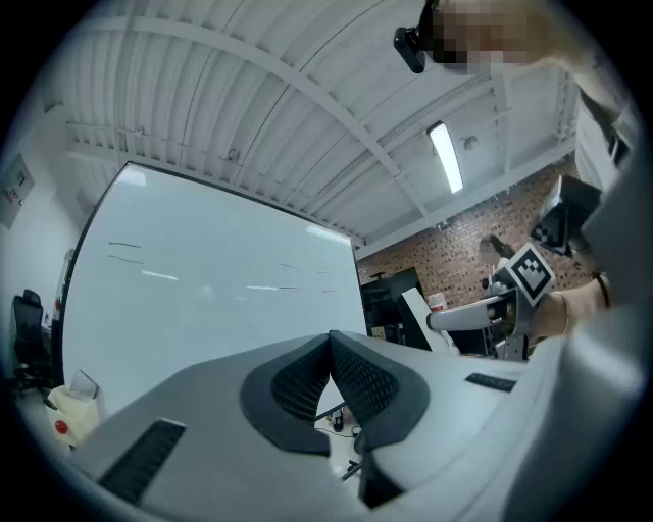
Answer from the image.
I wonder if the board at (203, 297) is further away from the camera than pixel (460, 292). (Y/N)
N.
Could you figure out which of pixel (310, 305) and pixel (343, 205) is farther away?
Pixel (343, 205).
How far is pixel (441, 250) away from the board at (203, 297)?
About 282 cm.
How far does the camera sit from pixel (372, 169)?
About 168 cm.
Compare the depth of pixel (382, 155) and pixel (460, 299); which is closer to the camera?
Pixel (382, 155).
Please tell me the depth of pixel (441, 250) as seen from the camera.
About 214 cm.
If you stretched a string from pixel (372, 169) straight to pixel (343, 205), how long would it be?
About 68 cm.
